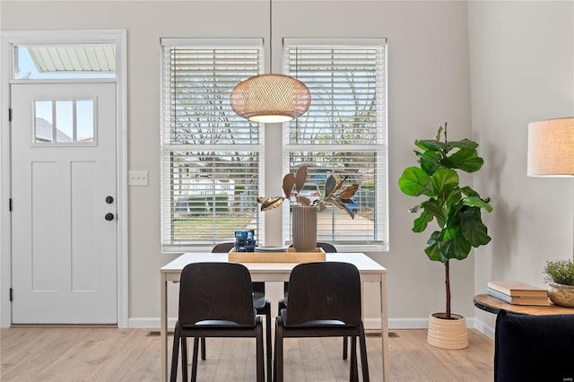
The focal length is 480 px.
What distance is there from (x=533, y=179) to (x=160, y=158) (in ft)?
9.35

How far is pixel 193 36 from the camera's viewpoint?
13.4ft

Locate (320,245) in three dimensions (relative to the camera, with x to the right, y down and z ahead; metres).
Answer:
(0.24, 0.38, 3.37)

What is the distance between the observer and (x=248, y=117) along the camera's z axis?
2945 millimetres

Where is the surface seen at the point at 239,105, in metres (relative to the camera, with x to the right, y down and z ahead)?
(-0.29, -0.51, 2.86)

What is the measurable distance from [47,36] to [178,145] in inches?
56.9

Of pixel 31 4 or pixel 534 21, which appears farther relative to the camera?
pixel 31 4

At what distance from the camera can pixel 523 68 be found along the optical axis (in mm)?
3264

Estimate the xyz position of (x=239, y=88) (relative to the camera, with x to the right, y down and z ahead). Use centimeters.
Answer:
(-29, -61, 286)

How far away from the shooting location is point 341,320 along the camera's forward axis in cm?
241

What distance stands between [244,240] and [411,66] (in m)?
2.22

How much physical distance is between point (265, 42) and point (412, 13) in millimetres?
1277

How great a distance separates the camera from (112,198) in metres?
4.11

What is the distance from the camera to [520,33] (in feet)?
10.8

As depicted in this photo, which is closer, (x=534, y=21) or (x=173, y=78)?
(x=534, y=21)

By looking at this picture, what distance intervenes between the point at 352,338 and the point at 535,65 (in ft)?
6.88

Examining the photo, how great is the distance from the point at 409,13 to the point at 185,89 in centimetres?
202

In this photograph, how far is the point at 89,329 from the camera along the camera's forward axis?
13.2ft

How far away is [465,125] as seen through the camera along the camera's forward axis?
4094mm

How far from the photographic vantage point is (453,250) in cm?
346
